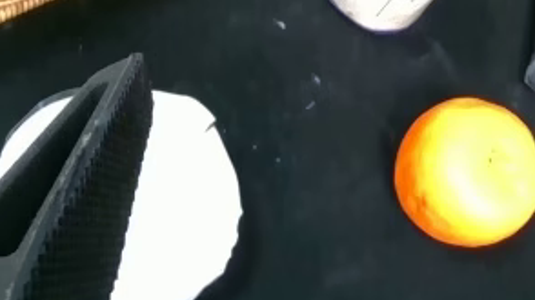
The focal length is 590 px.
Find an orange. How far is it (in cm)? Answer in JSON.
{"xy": [470, 170], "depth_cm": 27.9}
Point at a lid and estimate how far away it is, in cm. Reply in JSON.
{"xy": [177, 213], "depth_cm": 24.8}
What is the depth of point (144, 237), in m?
0.242
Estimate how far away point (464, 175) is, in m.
0.279
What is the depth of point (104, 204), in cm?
9.9
